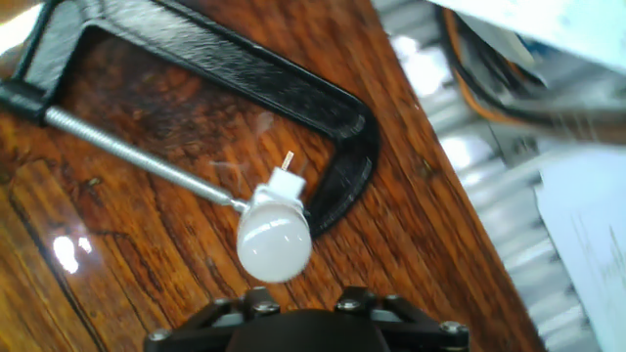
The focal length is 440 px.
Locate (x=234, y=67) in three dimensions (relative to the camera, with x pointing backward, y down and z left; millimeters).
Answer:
(-363, -86, 67)

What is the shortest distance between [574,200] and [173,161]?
1.206 feet

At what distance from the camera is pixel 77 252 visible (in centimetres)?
38.5

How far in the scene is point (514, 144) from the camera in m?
0.398

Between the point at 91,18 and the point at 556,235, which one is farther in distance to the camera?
the point at 556,235

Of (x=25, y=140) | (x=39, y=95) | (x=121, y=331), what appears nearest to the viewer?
(x=39, y=95)

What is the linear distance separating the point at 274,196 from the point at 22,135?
0.709ft

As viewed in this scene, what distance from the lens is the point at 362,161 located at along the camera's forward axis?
38.1 cm

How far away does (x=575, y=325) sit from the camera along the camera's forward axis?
434mm

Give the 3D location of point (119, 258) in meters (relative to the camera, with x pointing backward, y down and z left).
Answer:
(-0.389, 0.076, 0.172)

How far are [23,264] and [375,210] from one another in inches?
12.19

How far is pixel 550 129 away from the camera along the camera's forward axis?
304mm

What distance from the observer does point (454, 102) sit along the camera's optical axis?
0.395m

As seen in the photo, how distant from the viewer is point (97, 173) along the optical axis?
1.239ft

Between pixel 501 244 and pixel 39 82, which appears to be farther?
pixel 501 244

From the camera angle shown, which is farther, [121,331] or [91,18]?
[121,331]

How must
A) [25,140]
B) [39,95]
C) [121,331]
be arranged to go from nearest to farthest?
[39,95] → [25,140] → [121,331]

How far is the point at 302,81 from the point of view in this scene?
37.0 centimetres

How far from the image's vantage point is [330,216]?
0.384 meters

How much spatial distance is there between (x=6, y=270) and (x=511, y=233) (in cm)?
45.2

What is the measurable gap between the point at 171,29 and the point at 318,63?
12.2cm

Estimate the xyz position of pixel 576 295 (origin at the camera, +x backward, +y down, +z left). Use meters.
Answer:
(-0.430, 0.120, -0.253)

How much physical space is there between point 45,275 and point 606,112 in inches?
17.17
